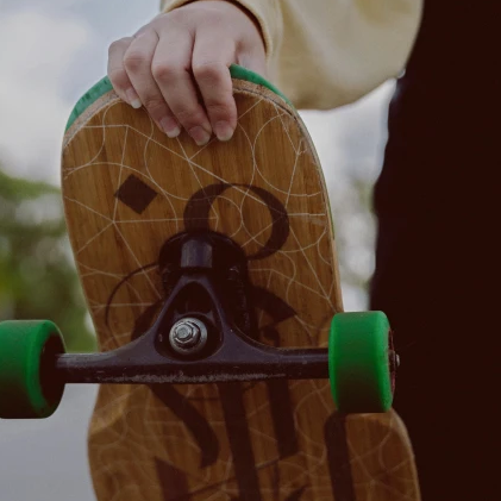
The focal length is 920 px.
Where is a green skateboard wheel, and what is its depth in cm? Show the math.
Location: (361, 362)
Opposite edges: (357, 312), (363, 412)
Span in pixels = sqrt((363 - 357)^2 + (412 - 312)^2) = 100 px
Physical span: about 6.5 cm
Depth = focal length * physical span / span in pixels = 920 * 6.5 / 100 = 59.8 cm
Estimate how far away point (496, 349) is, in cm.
82.8
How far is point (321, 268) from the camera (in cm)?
69.6
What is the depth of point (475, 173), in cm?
82.6
